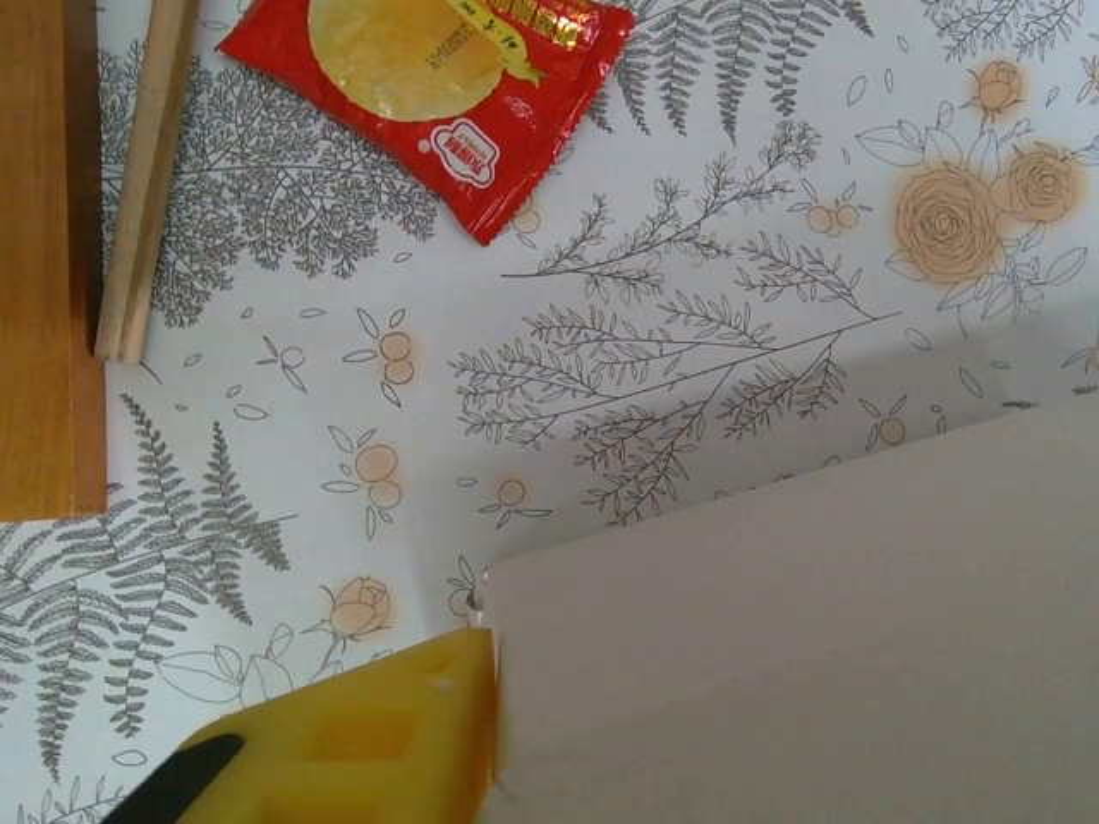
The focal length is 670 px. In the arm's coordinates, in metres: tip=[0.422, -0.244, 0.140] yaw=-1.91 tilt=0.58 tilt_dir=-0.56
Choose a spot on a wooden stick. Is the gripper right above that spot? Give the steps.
Wooden stick: at (146, 172)
Where the gripper would land: (511, 563)
Gap right in the image ≈ -0.107 m
Gap up in the image ≈ 0.116 m
Image right, in the arm's axes = (cos(yaw), sin(yaw)) = (cos(-1.91), sin(-1.91)) = (-0.333, -0.943)
Image up, in the arm's axes = (-sin(yaw), cos(yaw)) = (0.943, -0.333)
Move = gap right · image right + gap up · image up = -0.107 · (-0.333, -0.943) + 0.116 · (0.943, -0.333) = (0.145, 0.062) m
New position = tip + move = (0.422, -0.244) + (0.145, 0.062) = (0.567, -0.182) m
Distance to move = √(0.145² + 0.062²) = 0.158 m
Lined up (within 0.02 m)? 0.158 ≥ 0.02, so no
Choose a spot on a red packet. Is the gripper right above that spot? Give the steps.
Red packet: at (431, 88)
Where the gripper would land: (511, 563)
Gap right in the image ≈ -0.024 m
Gap up in the image ≈ 0.143 m
Image right, in the arm's axes = (cos(yaw), sin(yaw)) = (cos(-1.91), sin(-1.91)) = (-0.333, -0.943)
Image up, in the arm's axes = (-sin(yaw), cos(yaw)) = (0.943, -0.333)
Move = gap right · image right + gap up · image up = -0.024 · (-0.333, -0.943) + 0.143 · (0.943, -0.333) = (0.143, -0.025) m
New position = tip + move = (0.422, -0.244) + (0.143, -0.025) = (0.565, -0.269) m
Distance to move = √(0.143² + (-0.025)²) = 0.145 m
Lined up (within 0.02 m)? 0.145 ≥ 0.02, so no
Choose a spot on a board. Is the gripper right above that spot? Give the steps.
Board: at (43, 258)
Where the gripper would land: (511, 563)
Gap right in the image ≈ -0.131 m
Gap up in the image ≈ 0.088 m
Image right, in the arm's axes = (cos(yaw), sin(yaw)) = (cos(-1.91), sin(-1.91)) = (-0.333, -0.943)
Image up, in the arm's axes = (-sin(yaw), cos(yaw)) = (0.943, -0.333)
Move = gap right · image right + gap up · image up = -0.131 · (-0.333, -0.943) + 0.088 · (0.943, -0.333) = (0.127, 0.094) m
New position = tip + move = (0.422, -0.244) + (0.127, 0.094) = (0.549, -0.150) m
Distance to move = √(0.127² + 0.094²) = 0.158 m
Lined up (within 0.02 m)? 0.158 ≥ 0.02, so no
